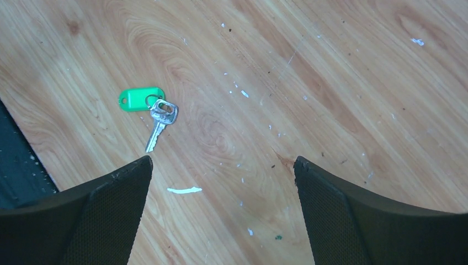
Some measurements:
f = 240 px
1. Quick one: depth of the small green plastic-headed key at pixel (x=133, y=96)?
230 mm
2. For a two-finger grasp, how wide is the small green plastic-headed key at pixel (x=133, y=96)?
22 mm
